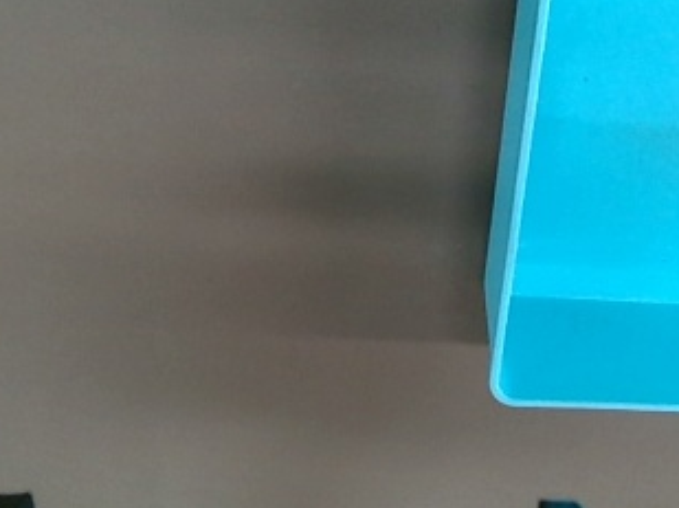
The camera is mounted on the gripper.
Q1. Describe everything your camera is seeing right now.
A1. I'm looking at a plain brownish-grey surface with a bright blue, open container partly in view on the right, and it looks empty in the part I can see. Soft shadows spread across the surface to the left of it. Two small dark tips, probably my gripper's fingers, show at the bottom edge.

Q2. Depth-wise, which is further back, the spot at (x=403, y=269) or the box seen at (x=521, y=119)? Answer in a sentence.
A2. Given the spot at (x=403, y=269) and the box seen at (x=521, y=119), the farther one from the lens is the spot at (x=403, y=269).

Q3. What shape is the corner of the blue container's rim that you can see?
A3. It is a rounded corner where two straight edges meet.

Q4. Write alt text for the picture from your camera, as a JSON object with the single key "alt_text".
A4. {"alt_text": "A bright blue open container, partly cut off at the right, on a plain brownish-grey surface with soft shadows."}

